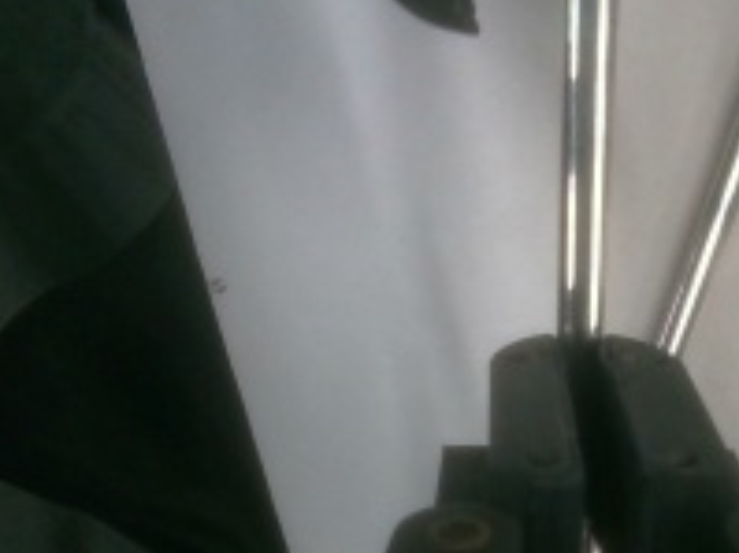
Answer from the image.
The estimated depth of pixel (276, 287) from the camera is 6 inches.
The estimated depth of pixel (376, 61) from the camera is 6 inches.
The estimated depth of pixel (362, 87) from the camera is 6 inches.
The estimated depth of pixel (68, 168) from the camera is 9 inches.
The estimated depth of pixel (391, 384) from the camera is 6 inches.
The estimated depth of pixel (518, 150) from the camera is 6 inches.
